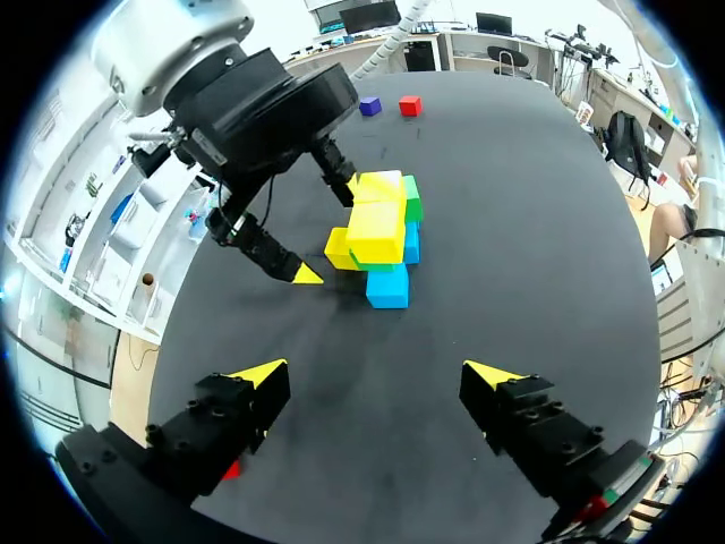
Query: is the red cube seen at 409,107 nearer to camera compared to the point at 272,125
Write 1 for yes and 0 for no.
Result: 0
